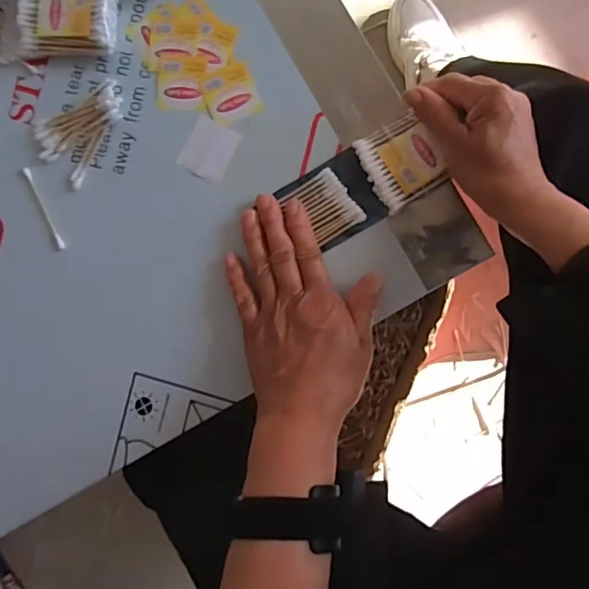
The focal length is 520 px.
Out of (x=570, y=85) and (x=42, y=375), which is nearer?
(x=570, y=85)

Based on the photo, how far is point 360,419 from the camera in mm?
841

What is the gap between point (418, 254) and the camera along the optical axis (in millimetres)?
392

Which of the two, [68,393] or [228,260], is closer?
[228,260]

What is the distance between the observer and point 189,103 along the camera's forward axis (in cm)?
40.6

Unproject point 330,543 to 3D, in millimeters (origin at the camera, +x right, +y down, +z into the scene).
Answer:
(23, 145, 331)

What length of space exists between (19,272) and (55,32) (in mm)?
191

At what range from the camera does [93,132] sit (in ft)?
1.372

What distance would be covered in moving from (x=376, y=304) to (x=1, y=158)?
319 millimetres

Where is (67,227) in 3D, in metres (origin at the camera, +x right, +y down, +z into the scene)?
(-0.179, -0.056, 0.428)

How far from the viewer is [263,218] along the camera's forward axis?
39.2 cm

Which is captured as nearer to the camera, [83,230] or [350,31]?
[350,31]

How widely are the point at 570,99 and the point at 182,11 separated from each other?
307 millimetres

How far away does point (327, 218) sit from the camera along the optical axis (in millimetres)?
393

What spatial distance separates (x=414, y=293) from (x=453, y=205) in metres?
0.072

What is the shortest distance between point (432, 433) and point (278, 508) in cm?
43.3

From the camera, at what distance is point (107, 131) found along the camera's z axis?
416 mm

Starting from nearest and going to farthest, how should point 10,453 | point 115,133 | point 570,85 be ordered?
point 570,85 < point 115,133 < point 10,453

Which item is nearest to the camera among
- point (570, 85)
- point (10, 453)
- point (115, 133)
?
point (570, 85)

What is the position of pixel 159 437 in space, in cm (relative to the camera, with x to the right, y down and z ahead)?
(-10.3, 10.8, 43.5)

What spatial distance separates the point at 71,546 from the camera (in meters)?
0.963

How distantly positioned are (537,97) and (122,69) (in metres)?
0.329

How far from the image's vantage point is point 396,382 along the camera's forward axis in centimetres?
82.8
